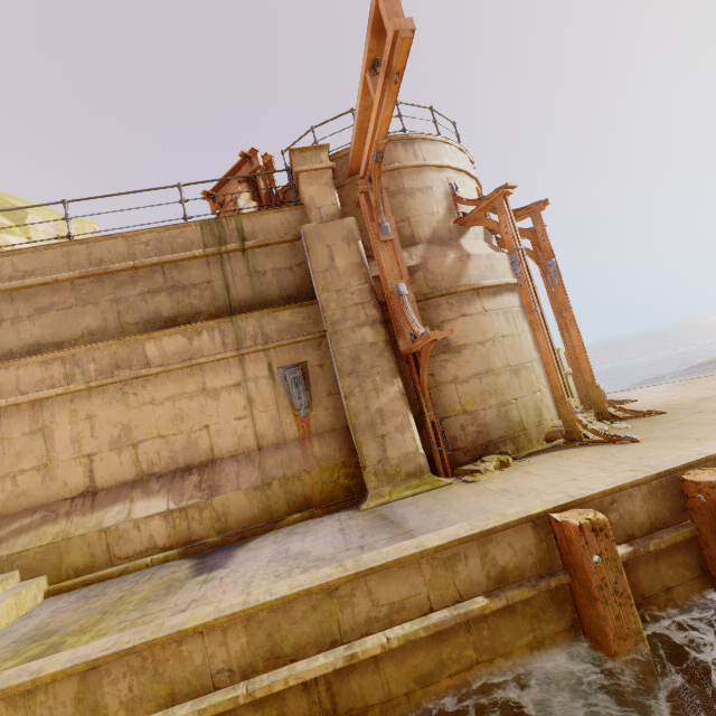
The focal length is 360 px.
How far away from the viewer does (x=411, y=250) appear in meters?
7.40

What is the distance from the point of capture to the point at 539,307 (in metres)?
6.76

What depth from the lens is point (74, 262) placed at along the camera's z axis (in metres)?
6.73

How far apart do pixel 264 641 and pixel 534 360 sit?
6.63m

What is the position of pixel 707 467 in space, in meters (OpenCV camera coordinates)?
(4.30, 1.34, 4.41)

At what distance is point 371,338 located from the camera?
6.60 metres

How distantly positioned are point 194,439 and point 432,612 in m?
4.67

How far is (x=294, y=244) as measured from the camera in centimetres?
732

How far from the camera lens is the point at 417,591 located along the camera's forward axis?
12.4 ft

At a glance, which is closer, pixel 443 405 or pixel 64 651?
pixel 64 651

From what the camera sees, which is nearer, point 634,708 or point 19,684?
point 19,684

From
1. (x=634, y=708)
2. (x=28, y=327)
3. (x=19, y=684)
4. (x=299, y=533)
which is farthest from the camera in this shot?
(x=28, y=327)

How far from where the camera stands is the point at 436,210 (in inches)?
304

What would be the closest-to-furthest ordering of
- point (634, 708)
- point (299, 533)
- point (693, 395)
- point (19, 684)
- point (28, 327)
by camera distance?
point (19, 684) → point (634, 708) → point (299, 533) → point (28, 327) → point (693, 395)

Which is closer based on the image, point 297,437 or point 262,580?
point 262,580

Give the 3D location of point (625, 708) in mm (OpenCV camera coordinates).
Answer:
(2595, 3396, 3467)

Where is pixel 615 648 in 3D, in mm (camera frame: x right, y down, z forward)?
(2520, 2837, 3498)

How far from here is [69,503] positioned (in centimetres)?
590

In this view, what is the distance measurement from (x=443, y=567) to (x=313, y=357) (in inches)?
163

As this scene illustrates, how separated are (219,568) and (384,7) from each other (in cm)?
733

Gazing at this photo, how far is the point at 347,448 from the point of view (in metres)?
6.38

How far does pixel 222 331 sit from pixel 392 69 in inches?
191

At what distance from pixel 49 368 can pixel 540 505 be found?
25.9 feet
